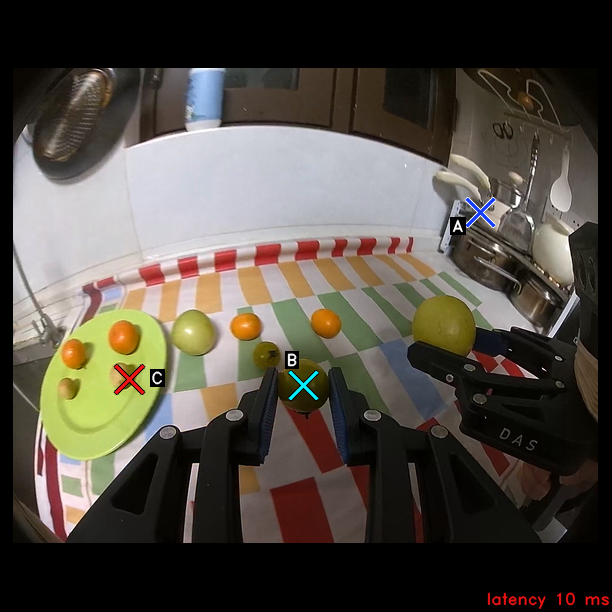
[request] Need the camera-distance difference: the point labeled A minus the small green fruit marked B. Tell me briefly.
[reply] 11.7 in behind.
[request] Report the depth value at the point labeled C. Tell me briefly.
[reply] Looks like 7.1 in.
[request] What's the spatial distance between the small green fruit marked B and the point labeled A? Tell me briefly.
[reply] Approximately 24.7 in.
